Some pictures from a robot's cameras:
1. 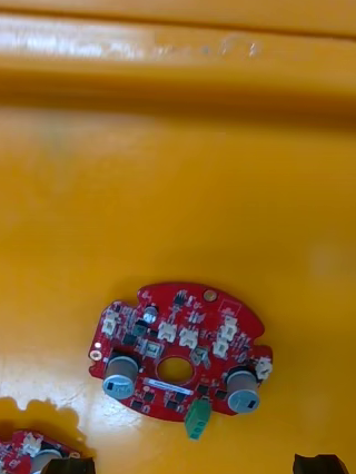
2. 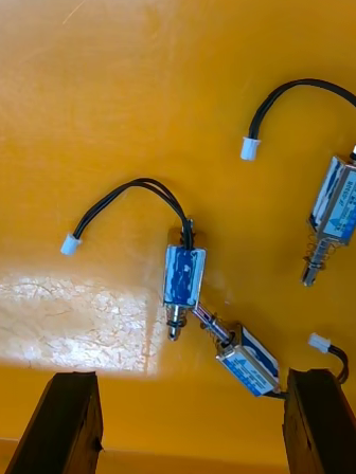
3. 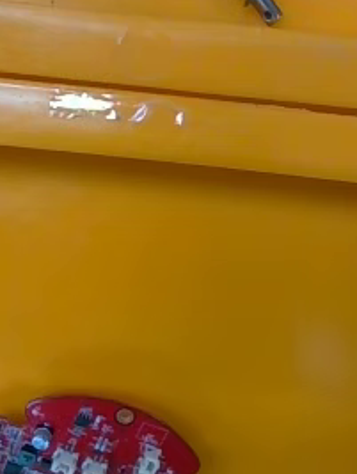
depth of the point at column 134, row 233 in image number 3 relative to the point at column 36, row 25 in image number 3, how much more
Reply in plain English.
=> Relative to the point at column 36, row 25 in image number 3, the point at column 134, row 233 in image number 3 is further back by 7.8 cm.
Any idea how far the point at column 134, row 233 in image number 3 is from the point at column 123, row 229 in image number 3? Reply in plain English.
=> The straight-line distance between the point at column 134, row 233 in image number 3 and the point at column 123, row 229 in image number 3 is 0.4 cm.
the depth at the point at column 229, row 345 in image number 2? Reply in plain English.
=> The photo places the point at column 229, row 345 in image number 2 at a depth of 18.5 cm.
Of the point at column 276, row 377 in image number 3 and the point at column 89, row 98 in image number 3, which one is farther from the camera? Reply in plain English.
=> Between the point at column 89, row 98 in image number 3 and the point at column 276, row 377 in image number 3, the object deeper in the scene is the point at column 276, row 377 in image number 3.
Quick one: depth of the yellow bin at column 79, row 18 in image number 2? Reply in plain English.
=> In camera coordinates, the yellow bin at column 79, row 18 in image number 2 has a depth of 13.9 cm.
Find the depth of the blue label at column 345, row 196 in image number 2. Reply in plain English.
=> The camera depth at the blue label at column 345, row 196 in image number 2 is 14.4 cm.
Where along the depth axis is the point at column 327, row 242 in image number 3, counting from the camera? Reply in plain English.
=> The distance from the camera to the point at column 327, row 242 in image number 3 is 24.1 cm.
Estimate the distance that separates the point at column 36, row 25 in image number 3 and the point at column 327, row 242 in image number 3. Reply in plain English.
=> A straight line from the point at column 36, row 25 in image number 3 to the point at column 327, row 242 in image number 3 would be 12.6 cm long.
